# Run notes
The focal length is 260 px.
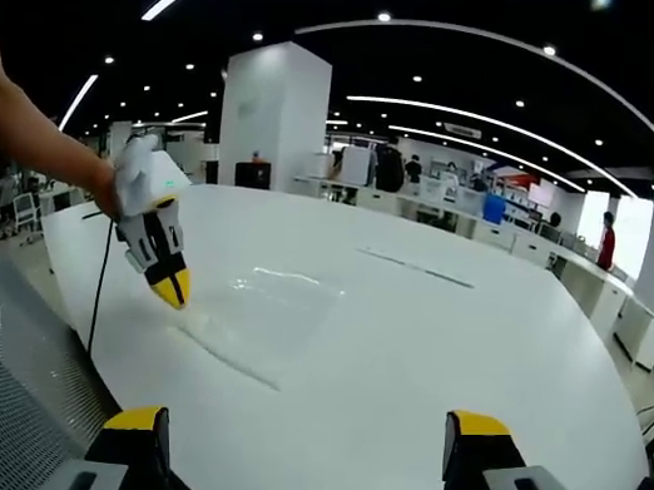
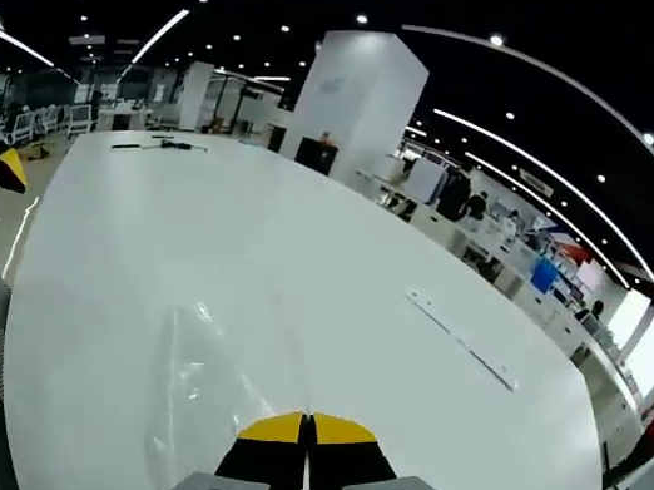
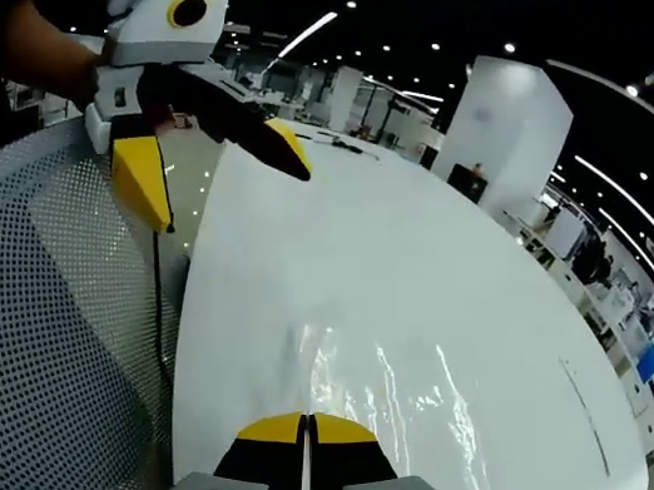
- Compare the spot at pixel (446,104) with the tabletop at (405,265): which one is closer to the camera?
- The tabletop at (405,265) is closer.
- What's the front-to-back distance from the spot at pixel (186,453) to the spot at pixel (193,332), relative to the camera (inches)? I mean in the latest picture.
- Estimated 2.8in.
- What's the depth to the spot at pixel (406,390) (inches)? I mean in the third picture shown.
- It's about 7.4in away.
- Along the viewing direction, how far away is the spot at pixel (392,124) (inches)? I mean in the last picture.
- 221.8in, roughly.
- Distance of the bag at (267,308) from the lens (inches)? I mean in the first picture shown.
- I'd say 13.9in.
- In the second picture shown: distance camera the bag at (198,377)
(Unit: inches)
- The depth is 7.1in.
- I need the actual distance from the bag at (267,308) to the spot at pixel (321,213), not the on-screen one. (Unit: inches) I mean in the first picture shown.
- It comes to 28.1in.
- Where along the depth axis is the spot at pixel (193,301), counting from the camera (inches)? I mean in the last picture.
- Somewhere near 7.7in.
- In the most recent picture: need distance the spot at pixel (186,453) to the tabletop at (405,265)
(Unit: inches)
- Just about 13.5in.
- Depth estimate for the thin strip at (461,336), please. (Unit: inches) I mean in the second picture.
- About 16.5in from the camera.
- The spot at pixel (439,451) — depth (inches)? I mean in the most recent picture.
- I'd say 5.7in.
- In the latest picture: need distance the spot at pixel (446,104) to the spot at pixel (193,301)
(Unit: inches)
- roughly 167.2in
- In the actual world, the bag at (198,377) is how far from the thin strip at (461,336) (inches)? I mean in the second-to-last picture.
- approx 17.0in
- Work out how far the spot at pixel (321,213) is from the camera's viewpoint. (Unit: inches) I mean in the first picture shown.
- Around 40.7in.
